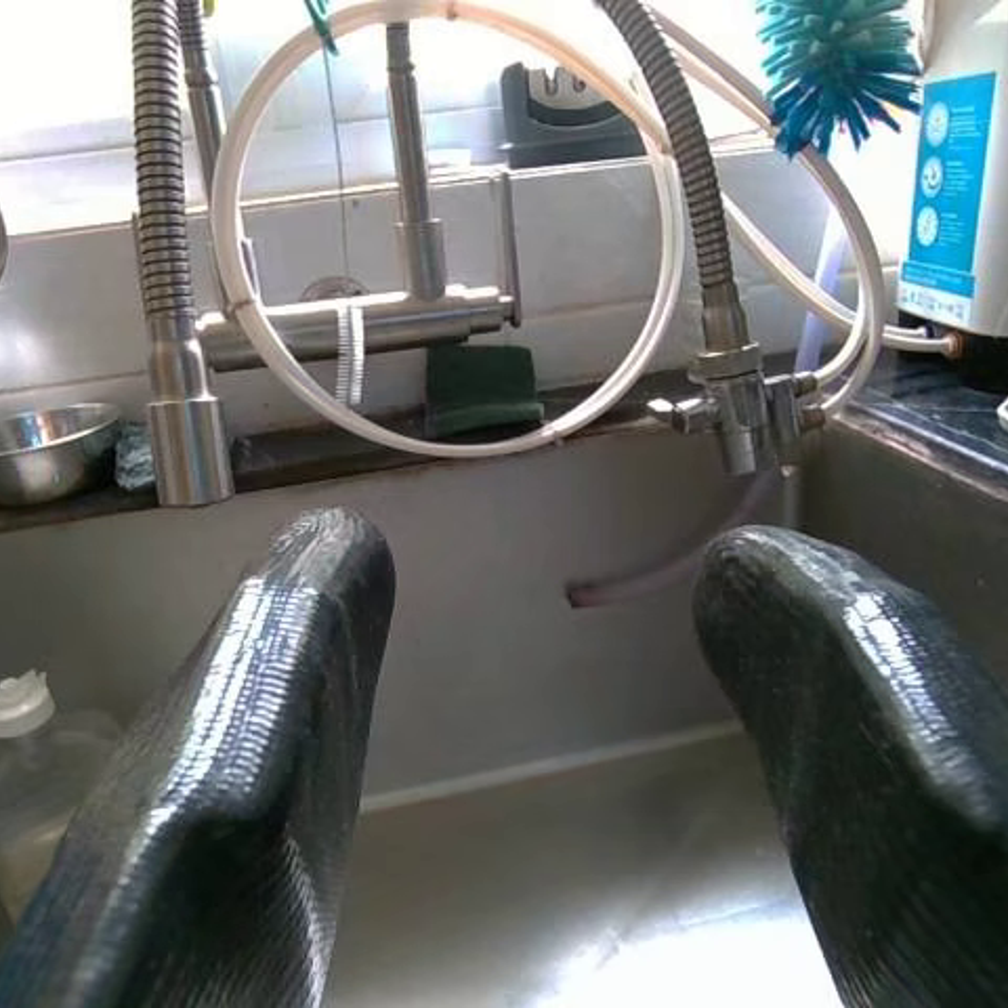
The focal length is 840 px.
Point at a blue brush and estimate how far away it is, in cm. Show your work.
Position in the image: (838, 64)
Opposite edges: (768, 78), (919, 66)
Size in the image = √((919 − 768)² + (78 − 66)²) = 151 px
Real size ≈ 5.7 cm
Depth = focal length × real size ÷ size in the image = 840 × 5.7 ÷ 151 = 31.7 cm
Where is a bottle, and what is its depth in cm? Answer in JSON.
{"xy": [28, 782], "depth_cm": 40.1}
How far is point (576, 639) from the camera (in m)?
0.52
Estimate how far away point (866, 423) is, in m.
0.42
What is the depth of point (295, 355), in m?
0.43
